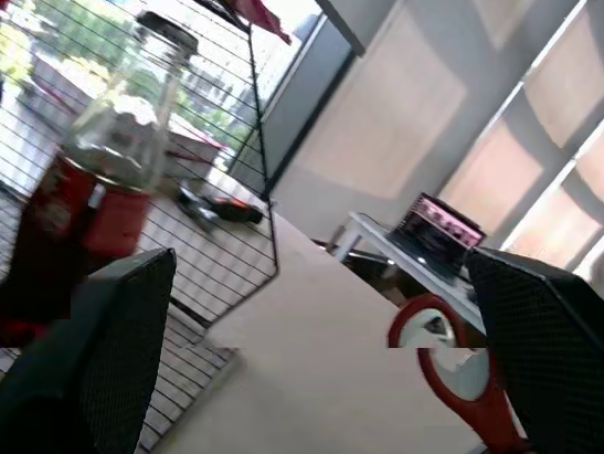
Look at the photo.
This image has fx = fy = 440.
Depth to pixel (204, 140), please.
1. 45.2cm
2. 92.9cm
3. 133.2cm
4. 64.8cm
4.
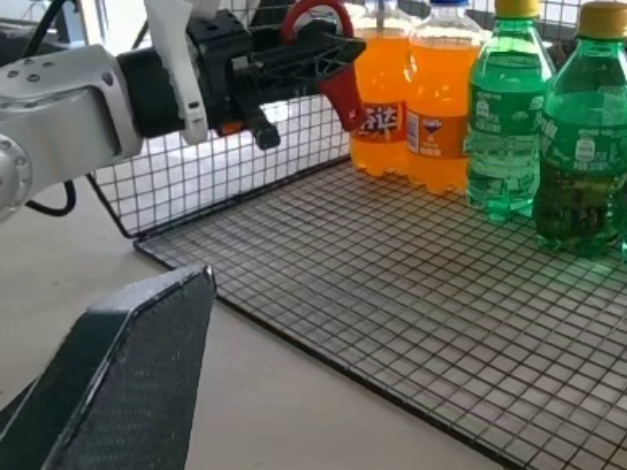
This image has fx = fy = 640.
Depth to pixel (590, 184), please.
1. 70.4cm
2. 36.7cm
2.
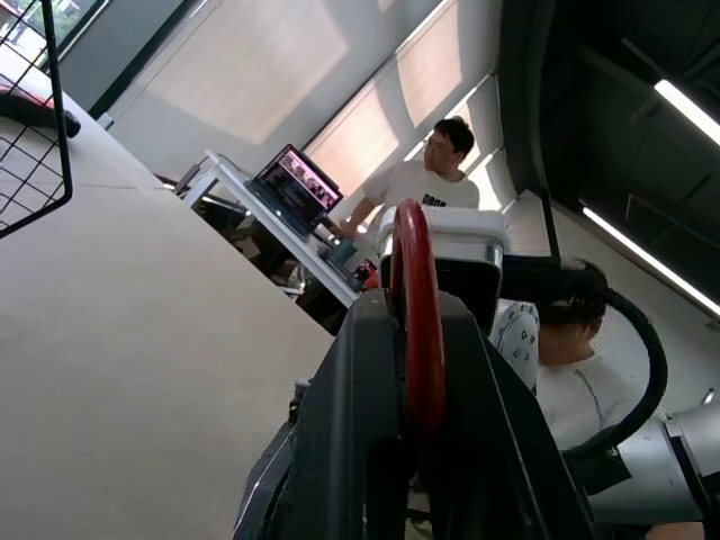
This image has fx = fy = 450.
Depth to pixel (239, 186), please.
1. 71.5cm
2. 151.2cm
2.
